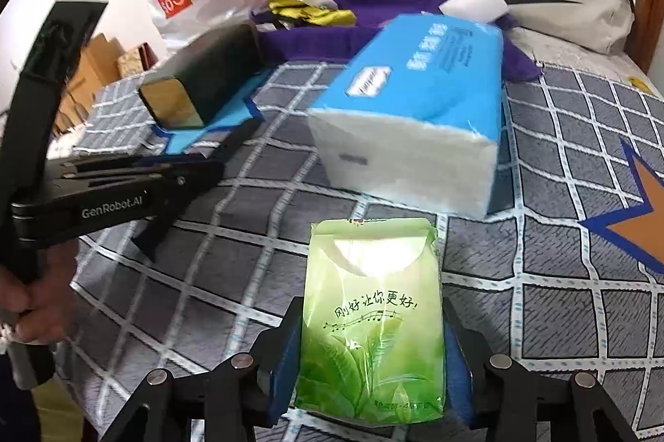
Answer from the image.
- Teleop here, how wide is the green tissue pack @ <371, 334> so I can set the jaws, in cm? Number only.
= 4.8
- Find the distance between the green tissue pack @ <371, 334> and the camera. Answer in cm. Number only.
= 9.4
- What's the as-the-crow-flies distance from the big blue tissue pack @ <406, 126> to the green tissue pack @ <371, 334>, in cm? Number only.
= 8.1
